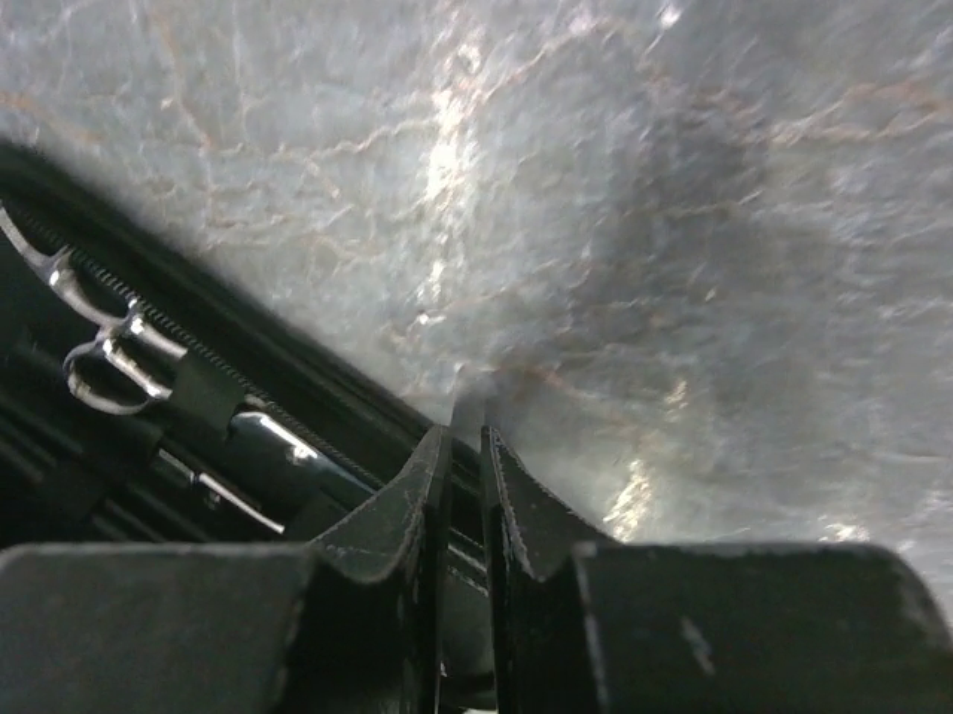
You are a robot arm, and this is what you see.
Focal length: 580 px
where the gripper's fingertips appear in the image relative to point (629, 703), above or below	above
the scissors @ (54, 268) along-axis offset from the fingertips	0.04 m
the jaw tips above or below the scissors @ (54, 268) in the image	below
